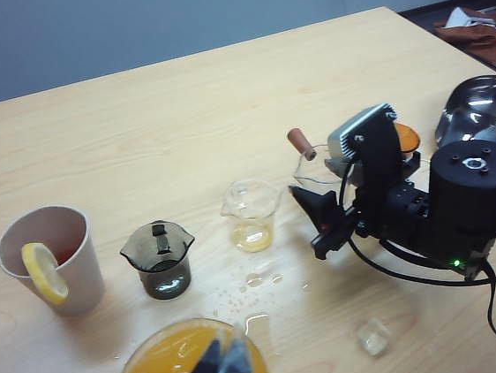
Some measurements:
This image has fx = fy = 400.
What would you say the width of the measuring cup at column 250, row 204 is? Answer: Around 64 mm
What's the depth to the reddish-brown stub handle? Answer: Around 496 mm
